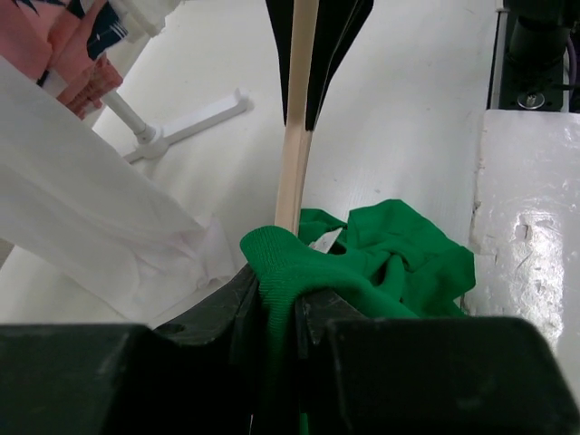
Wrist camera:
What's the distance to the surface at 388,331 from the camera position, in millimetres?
about 33 millimetres
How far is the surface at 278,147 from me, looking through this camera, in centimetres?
about 54.5 centimetres
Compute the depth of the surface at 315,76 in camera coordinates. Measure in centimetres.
about 16.8 centimetres
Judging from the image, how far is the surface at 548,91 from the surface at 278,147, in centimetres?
about 37.0 centimetres
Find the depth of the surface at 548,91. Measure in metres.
about 0.457 metres
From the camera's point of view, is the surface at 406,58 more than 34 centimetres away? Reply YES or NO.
YES
